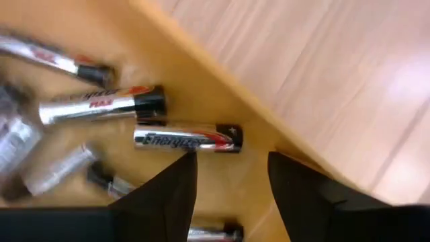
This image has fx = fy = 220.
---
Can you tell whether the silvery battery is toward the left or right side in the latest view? left
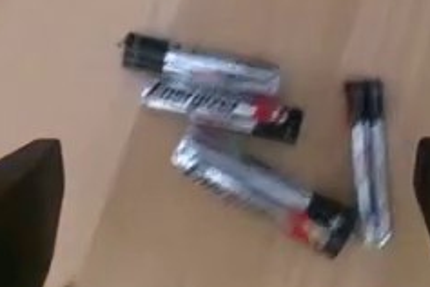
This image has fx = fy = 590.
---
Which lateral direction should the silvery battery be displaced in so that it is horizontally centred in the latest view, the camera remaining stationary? left
